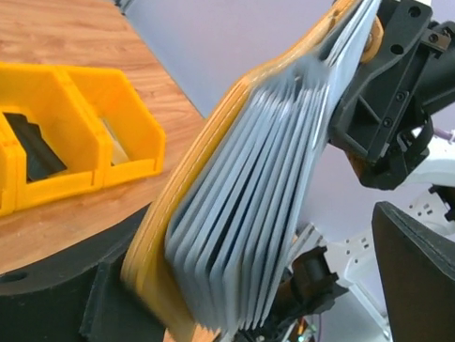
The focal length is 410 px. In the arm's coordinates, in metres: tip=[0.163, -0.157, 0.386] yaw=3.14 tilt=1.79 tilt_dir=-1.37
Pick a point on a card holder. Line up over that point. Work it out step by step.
Card holder: at (253, 177)
Spot straight below the gripper: below the image
Error right in the image: about -0.029 m
Error up in the image: about -0.032 m (measured parallel to the ground, though from here the point appears above the landing spot)
Image right, in the arm's axes = (cos(yaw), sin(yaw)) = (cos(3.14), sin(3.14)) = (-1.000, 0.002)
Image up, in the arm's axes = (-sin(yaw), cos(yaw)) = (-0.002, -1.000)
Move = error right * image right + error up * image up = -0.029 * (-1.000, 0.002) + (-0.032) * (-0.002, -1.000) = (0.029, 0.032) m
Target = tip + move = (0.163, -0.157) + (0.029, 0.032) = (0.192, -0.125) m
Distance to move = sqrt(0.029^2 + 0.032^2) = 0.043 m
Lined up before the move (within 0.02 m)? 0.043 >= 0.02, so no
